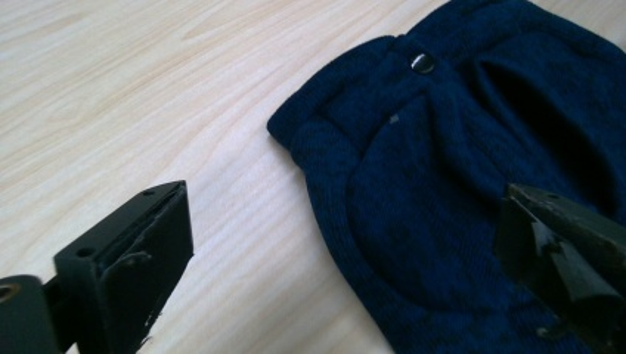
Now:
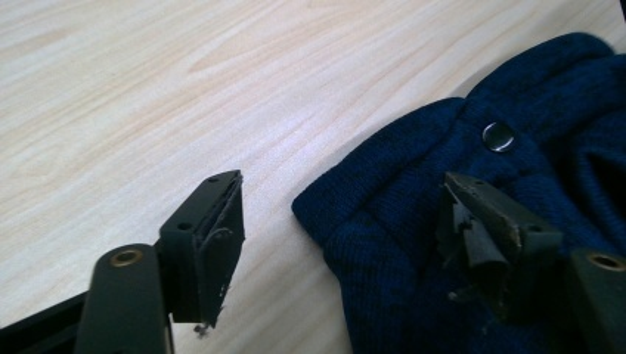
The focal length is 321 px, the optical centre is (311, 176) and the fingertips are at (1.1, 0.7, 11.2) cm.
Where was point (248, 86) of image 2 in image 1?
[230, 47]
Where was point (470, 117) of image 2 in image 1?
[397, 47]
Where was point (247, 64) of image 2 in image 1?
[229, 31]
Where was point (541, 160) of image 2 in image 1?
[453, 75]
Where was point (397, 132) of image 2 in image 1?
[342, 59]
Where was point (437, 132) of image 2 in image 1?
[373, 58]
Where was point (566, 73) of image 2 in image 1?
[472, 13]
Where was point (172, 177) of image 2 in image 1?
[173, 115]
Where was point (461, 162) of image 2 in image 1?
[391, 79]
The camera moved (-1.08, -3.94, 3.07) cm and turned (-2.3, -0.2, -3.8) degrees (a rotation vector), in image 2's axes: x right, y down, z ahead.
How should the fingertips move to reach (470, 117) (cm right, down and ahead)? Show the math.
Same point in image 1: (397, 47)
Lens distortion: small
Without the rotation = (397, 47) rotated by (2.3, 0.2, 3.8) degrees = (409, 38)
Disparity in y = 38 - 117 = -79 px
Pixels from centre = 38 - 176 = -138 px
Depth = (focal length · move down - pixels from centre · move ahead) / disparity = (321 · (-3.94) - (-138) · 3.07) / (-79) = (-1264.74 - (-423.66)) / (-79) = -841.08 / (-79) = 10.6 cm
Right of the camera = (x - centre x) · depth / focal length = (470 - 311) · 10.6 / 321 = 5.3 cm
Down from the camera = (y - centre y) · depth / focal length = (117 - 176) · 10.6 / 321 = -1.9 cm
Offset = (right, down, depth) - fingertips = (5.3, -1.9, 10.6) - (1.1, 0.7, 11.2) = (4.2, -2.6, -0.6) cm
Is that point where the fingertips would close? no
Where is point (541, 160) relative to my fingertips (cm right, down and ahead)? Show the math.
Same point in image 1: (453, 75)
Lens distortion: small
Without the rotation = (453, 75) rotated by (2.3, 0.2, 3.8) degrees = (463, 70)
Disparity in y = 70 - 160 = -90 px
Pixels from centre = 70 - 176 = -106 px
Depth = (focal length · move down - pixels from centre · move ahead) / disparity = (321 · (-3.94) - (-106) · 3.07) / (-90) = (-1264.74 - (-325.42)) / (-90) = -939.32 / (-90) = 10.4 cm
Right of the camera = (x - centre x) · depth / focal length = (541 - 311) · 10.4 / 321 = 7.5 cm
Down from the camera = (y - centre y) · depth / focal length = (160 - 176) · 10.4 / 321 = -0.5 cm
Offset = (right, down, depth) - fingertips = (7.5, -0.5, 10.4) - (1.1, 0.7, 11.2) = (6.4, -1.2, -0.8) cm
Is that point where the fingertips would close? no
